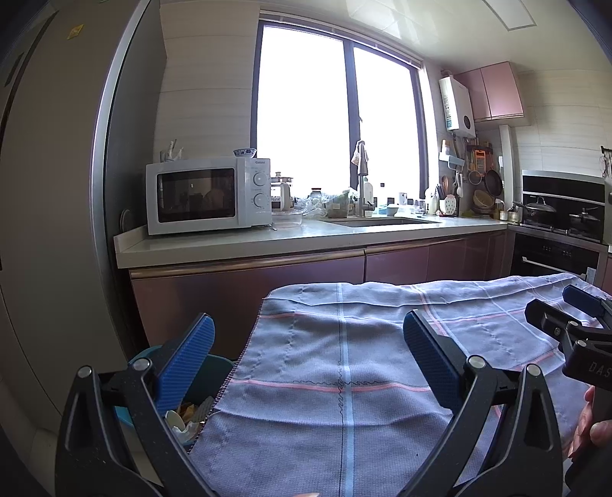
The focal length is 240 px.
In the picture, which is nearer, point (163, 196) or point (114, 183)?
point (114, 183)

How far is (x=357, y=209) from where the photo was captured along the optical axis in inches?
52.02

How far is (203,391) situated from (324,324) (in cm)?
25.3

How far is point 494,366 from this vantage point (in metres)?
0.203

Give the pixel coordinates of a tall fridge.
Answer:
(50, 191)

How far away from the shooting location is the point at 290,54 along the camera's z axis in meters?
1.170

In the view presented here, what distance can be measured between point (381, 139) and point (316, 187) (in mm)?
751

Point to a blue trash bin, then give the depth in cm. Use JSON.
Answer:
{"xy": [209, 377], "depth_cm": 32.6}

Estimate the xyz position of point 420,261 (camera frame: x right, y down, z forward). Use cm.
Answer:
(45.8, 5.8, 89.2)

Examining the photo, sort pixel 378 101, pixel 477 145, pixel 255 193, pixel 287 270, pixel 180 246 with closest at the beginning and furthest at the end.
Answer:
1. pixel 180 246
2. pixel 287 270
3. pixel 255 193
4. pixel 378 101
5. pixel 477 145

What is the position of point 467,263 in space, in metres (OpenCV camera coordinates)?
(0.885, 0.090, 1.098)

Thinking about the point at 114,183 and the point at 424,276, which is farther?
the point at 424,276

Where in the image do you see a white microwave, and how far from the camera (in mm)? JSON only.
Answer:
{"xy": [207, 195], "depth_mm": 719}

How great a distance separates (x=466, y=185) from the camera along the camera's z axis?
1783 mm

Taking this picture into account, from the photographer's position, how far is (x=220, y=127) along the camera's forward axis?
1011 millimetres

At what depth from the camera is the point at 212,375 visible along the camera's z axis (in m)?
0.325

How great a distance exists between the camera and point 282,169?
4.303ft

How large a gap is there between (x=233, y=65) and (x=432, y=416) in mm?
1491

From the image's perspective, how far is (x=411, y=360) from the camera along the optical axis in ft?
0.827

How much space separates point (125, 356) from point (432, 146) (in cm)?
228.5

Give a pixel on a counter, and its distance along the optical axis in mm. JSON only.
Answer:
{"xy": [306, 237], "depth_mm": 670}
